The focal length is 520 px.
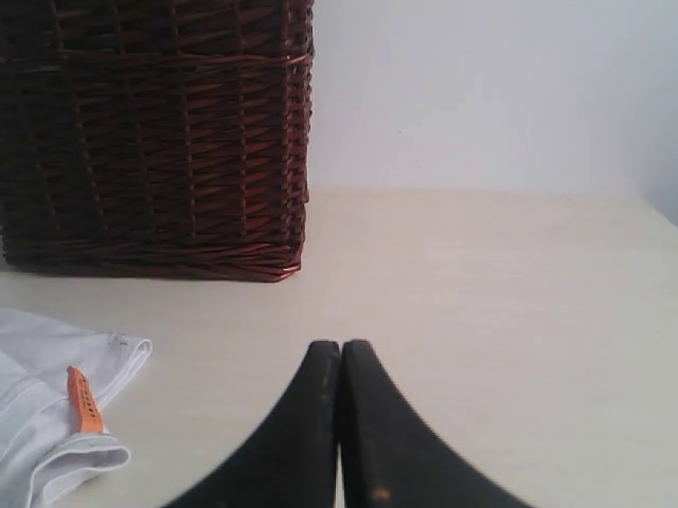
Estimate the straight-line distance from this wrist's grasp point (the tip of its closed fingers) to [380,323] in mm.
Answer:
338

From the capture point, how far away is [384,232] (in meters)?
0.601

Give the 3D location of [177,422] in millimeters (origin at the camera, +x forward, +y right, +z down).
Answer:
(347, -105, 125)

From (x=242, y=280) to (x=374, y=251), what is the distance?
0.488 ft

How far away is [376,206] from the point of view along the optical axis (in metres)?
0.662

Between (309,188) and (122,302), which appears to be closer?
(122,302)

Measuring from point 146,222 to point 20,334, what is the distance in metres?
0.132

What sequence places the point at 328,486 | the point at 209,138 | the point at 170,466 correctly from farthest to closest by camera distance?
1. the point at 209,138
2. the point at 170,466
3. the point at 328,486

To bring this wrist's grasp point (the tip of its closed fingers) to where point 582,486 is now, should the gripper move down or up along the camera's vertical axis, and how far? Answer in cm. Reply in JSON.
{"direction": "down", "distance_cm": 12.2}

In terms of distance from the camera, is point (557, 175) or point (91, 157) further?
point (557, 175)

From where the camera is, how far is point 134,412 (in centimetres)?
35.3

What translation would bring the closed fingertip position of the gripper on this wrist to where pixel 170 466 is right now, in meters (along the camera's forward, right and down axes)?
(0.198, -0.102, 0.107)

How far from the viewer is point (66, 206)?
1.520 ft

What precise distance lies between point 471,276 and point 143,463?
0.341 meters

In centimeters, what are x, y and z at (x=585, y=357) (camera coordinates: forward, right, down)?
(42.9, 20.2, 10.1)

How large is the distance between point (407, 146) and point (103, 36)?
1.298 ft

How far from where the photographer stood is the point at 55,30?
1.268ft

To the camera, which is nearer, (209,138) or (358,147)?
(209,138)

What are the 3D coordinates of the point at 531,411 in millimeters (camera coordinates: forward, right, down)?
(375, 138, 127)

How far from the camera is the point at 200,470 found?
31.8 centimetres

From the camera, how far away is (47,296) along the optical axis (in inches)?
18.10

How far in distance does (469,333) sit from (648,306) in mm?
188

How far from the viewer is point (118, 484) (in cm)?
30.7

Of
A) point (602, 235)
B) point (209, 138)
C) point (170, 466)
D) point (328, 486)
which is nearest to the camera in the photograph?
point (328, 486)

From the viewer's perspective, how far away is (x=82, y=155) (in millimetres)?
437

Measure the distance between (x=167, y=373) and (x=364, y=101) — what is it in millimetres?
410

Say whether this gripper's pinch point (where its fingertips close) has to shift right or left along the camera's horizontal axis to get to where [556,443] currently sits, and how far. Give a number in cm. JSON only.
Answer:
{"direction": "right", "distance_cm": 14.5}
